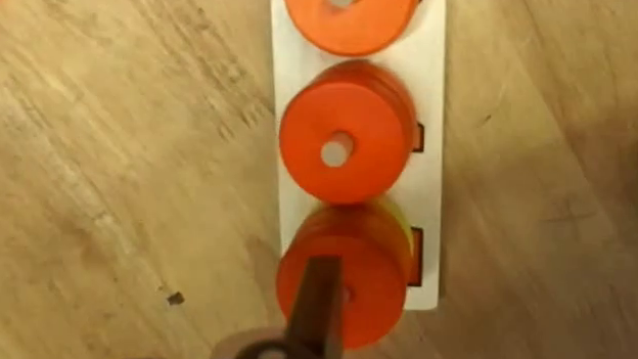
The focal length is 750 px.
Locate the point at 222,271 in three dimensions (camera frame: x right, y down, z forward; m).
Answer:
(-0.034, 0.033, 0.272)

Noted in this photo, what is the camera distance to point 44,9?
0.837 ft

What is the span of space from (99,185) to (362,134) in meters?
0.112

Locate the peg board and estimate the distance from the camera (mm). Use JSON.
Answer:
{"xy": [430, 83], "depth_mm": 226}

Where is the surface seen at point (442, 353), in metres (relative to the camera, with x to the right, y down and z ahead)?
(0.044, 0.063, 0.266)

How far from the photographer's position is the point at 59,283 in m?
0.287

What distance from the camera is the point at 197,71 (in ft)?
0.824

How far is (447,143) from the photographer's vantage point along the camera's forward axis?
24.2cm

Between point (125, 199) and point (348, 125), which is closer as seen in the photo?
point (348, 125)

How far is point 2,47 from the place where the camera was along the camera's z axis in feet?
0.860

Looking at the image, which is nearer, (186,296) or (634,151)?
(634,151)

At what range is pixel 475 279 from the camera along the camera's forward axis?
0.836 ft

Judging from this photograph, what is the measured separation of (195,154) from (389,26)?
9.0cm

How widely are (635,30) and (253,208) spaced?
0.452 feet

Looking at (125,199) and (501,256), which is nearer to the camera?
(501,256)

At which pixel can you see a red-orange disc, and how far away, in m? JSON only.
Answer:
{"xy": [375, 290], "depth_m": 0.205}

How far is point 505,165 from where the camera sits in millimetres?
241

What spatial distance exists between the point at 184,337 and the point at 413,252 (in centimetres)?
9.6

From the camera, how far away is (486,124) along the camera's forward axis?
0.780 feet
